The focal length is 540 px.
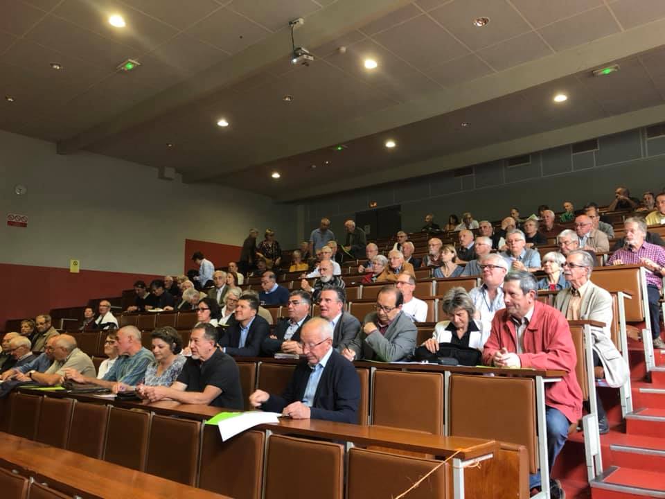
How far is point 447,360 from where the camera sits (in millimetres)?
2582

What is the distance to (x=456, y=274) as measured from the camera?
486 cm

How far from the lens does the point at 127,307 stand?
8352 millimetres

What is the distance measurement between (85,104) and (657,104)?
8.41 meters

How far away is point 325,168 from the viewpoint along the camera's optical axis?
1123 cm

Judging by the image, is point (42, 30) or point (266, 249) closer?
point (42, 30)

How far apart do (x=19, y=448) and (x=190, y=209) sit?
9.89 metres

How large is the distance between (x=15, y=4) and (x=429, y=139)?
21.2 feet

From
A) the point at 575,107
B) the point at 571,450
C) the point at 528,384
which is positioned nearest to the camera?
the point at 528,384

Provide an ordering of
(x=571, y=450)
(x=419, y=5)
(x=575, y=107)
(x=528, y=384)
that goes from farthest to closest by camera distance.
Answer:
(x=575, y=107)
(x=419, y=5)
(x=571, y=450)
(x=528, y=384)

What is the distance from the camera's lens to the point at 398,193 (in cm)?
1233

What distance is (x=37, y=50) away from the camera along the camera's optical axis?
6.22 meters

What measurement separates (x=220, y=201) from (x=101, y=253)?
3060mm

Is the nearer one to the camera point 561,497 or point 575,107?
point 561,497

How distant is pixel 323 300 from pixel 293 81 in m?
4.64

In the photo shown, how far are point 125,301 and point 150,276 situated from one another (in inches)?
68.5

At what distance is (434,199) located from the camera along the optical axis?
1167 centimetres

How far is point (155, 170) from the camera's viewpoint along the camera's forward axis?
10.8m

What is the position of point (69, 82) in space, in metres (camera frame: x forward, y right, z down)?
(7.01, -3.44, -2.19)

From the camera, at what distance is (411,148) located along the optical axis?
10070 mm

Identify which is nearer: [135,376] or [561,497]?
[561,497]

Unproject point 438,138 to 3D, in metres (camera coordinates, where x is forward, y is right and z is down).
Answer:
(9.50, 1.89, -1.96)

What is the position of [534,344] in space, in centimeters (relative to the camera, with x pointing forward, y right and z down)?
(245, 92, 43)
